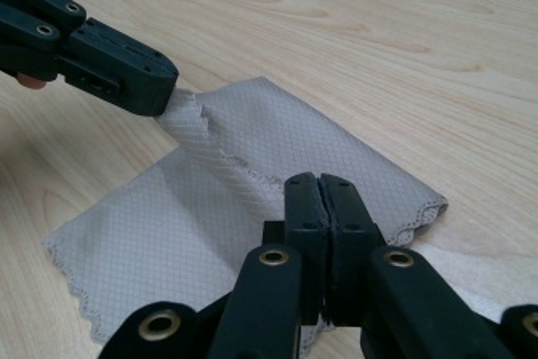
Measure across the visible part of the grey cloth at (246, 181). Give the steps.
Physical size ≈ 16.2 cm
Opposite edges: (47, 245), (363, 145)
Apparent size = √((363 − 47)² + (245 − 145)²) = 331 px
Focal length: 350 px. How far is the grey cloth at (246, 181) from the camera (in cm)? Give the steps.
Distance from the camera = focal length × physical size / apparent size = 350 × 16.2 / 331 = 17.1 cm
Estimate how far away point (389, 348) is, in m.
0.068
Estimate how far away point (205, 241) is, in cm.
16.0
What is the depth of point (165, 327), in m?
0.061
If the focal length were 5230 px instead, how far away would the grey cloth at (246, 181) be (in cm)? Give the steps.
Distance from the camera = focal length × physical size / apparent size = 5230 × 16.2 / 331 = 256.0 cm
